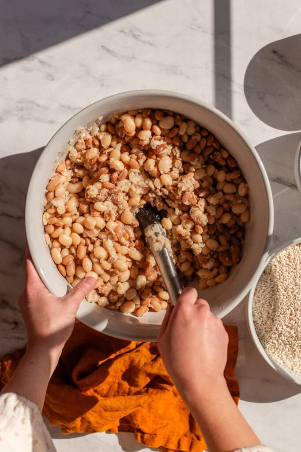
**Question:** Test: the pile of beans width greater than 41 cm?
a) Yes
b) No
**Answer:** b

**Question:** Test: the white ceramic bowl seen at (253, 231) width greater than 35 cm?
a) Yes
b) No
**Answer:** b

